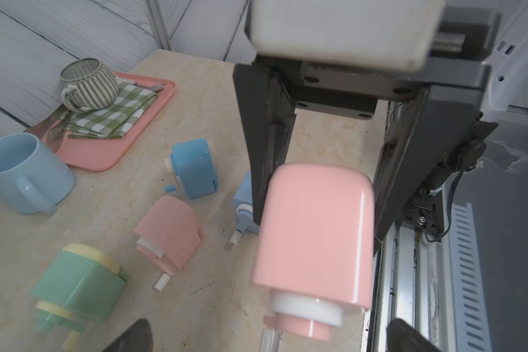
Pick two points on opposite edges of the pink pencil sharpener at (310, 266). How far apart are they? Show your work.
Physical size ≈ 4.8 cm
Edges: (253, 266), (372, 268)
Size in pixels = √((372 − 253)² + (268 − 266)²) = 119 px
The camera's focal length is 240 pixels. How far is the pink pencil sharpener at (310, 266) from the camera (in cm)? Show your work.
Depth = focal length × physical size ÷ size in pixels = 240 × 4.8 ÷ 119 = 9.7 cm
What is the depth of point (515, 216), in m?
0.391
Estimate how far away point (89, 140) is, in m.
0.490
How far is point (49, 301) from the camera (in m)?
0.243
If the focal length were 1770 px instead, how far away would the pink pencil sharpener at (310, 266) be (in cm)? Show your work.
Depth = focal length × physical size ÷ size in pixels = 1770 × 4.8 ÷ 119 = 71.4 cm
